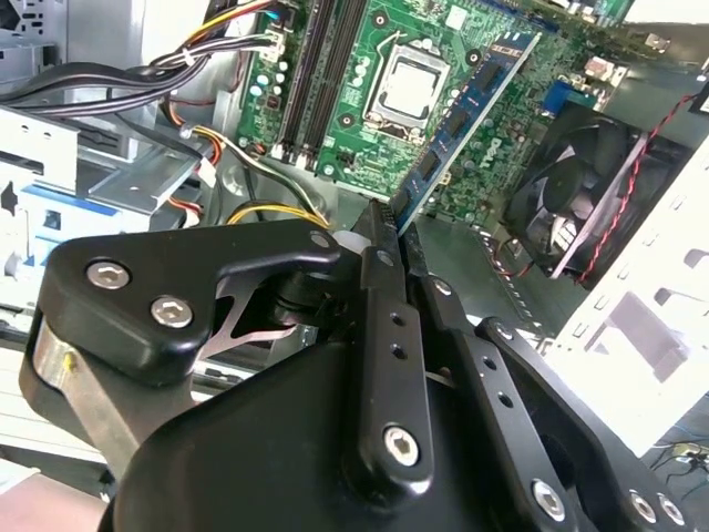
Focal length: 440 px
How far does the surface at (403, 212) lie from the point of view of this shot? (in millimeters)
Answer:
158 millimeters or so.
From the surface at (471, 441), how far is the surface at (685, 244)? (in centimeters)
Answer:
Around 45.0 centimeters.
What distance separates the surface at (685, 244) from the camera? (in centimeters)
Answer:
It's roughly 41.5 centimeters from the lens.
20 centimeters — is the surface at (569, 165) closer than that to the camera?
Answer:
No.
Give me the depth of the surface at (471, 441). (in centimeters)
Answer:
I'd say 8.0 centimeters.
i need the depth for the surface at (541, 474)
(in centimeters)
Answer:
The depth is 7.0 centimeters.
